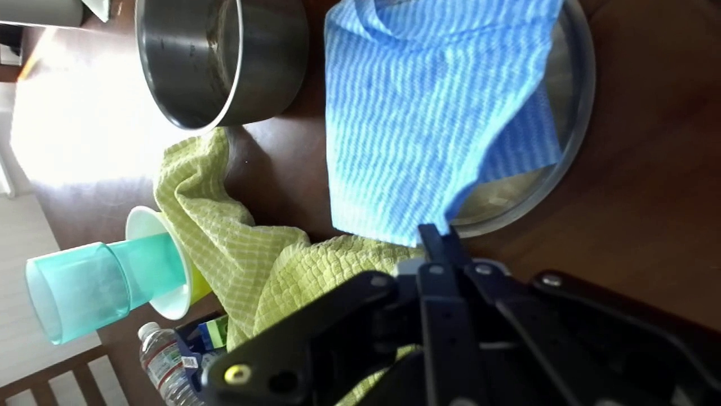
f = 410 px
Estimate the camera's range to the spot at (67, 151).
About 77.2 centimetres.
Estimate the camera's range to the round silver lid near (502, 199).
About 27.7 centimetres.
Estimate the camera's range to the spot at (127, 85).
About 57.8 centimetres.
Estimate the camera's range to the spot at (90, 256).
About 41.5 centimetres.
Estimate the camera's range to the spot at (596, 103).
About 23.6 centimetres.
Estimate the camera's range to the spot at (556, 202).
About 25.9 centimetres.
